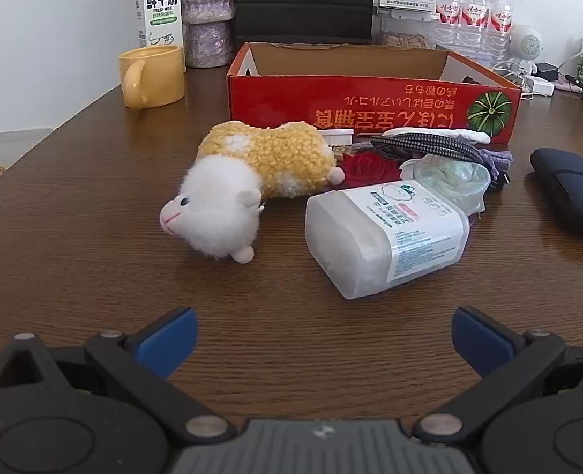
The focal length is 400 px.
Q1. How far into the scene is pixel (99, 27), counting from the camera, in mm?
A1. 771mm

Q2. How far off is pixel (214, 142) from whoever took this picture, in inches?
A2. 10.9in

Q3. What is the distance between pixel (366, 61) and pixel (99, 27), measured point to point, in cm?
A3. 64.7cm

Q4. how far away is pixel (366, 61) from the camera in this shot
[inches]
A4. 22.5in

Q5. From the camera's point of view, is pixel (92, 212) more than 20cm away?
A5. yep

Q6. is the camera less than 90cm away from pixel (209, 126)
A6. yep

